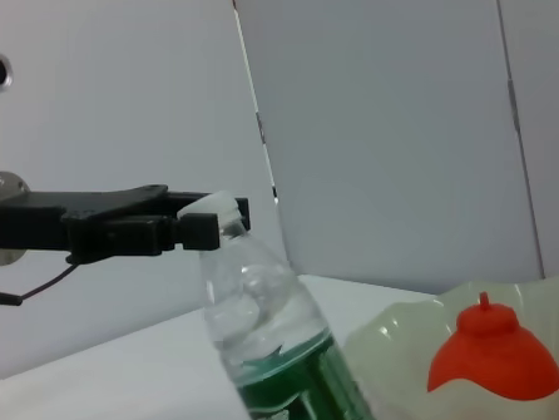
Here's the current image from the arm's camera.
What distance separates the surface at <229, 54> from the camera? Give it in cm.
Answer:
99.1 centimetres
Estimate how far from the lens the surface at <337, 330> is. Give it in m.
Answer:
0.772 metres
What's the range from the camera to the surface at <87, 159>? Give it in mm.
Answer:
893 millimetres
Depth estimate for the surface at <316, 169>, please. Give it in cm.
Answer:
95.2 centimetres
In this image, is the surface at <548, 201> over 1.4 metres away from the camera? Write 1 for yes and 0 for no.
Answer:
0
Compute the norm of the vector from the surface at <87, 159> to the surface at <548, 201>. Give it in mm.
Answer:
514 millimetres
